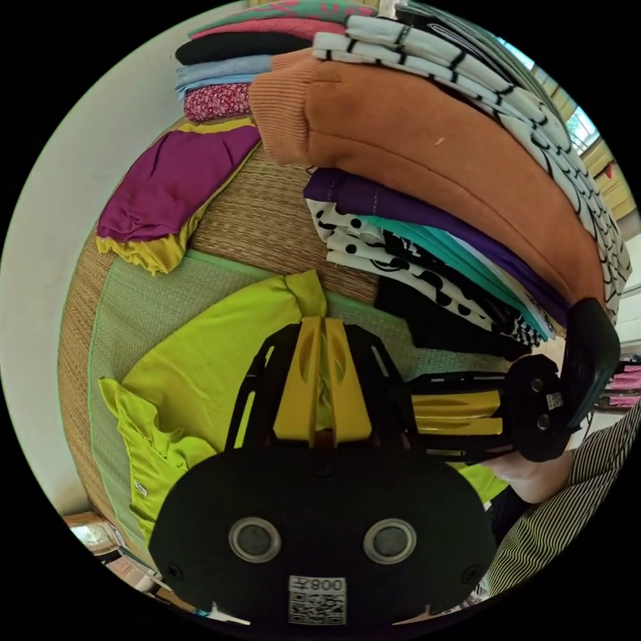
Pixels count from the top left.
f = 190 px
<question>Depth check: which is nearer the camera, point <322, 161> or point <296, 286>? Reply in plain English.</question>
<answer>Point <322, 161> and point <296, 286> differ in depth, and the closer of them is point <322, 161>.</answer>
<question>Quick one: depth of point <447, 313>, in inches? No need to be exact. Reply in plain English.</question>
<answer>Seen from the camera, point <447, 313> lies at a depth of 9 inches.</answer>
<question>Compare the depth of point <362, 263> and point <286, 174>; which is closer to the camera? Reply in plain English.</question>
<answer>Of point <362, 263> and point <286, 174>, the one in front from the camera's view is point <362, 263>.</answer>
